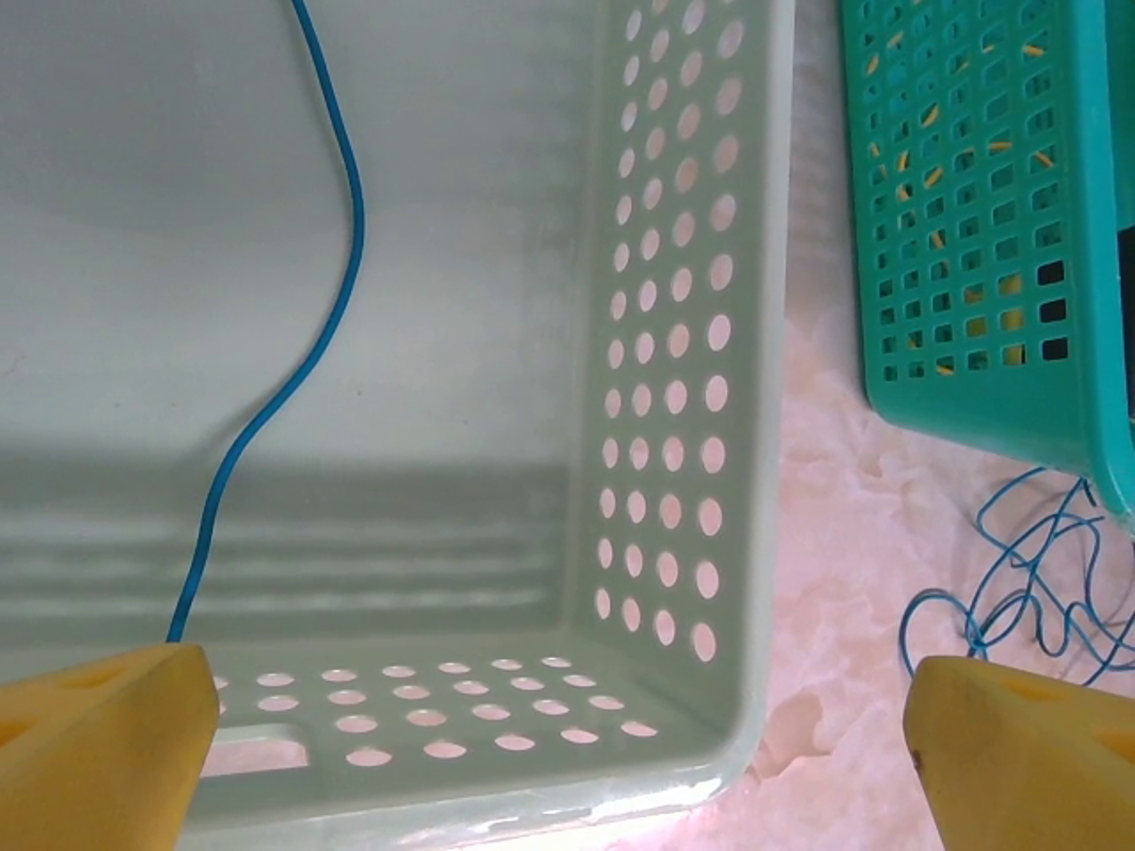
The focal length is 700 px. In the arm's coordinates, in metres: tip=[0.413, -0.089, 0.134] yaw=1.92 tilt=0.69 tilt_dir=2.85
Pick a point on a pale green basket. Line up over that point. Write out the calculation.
Pale green basket: at (763, 266)
Where the gripper would land: (381, 579)
Offset right in the image ≈ 0.065 m
Offset up in the image ≈ 0.076 m
Image right, in the arm's axes = (cos(yaw), sin(yaw)) = (cos(1.92), sin(1.92)) = (-0.342, 0.940)
Image up, in the arm's axes = (-sin(yaw), cos(yaw)) = (-0.940, -0.342)
Move = offset right × image right + offset up × image up = 0.065 × (-0.342, 0.940) + 0.076 × (-0.940, -0.342) = (-0.094, 0.035) m
Target = tip + move = (0.413, -0.089) + (-0.094, 0.035) = (0.319, -0.054) m
Length of the move = √((-0.094)² + 0.035²) = 0.100 m
Lined up already (within 0.02 m)? 0.100 ≥ 0.02, so no
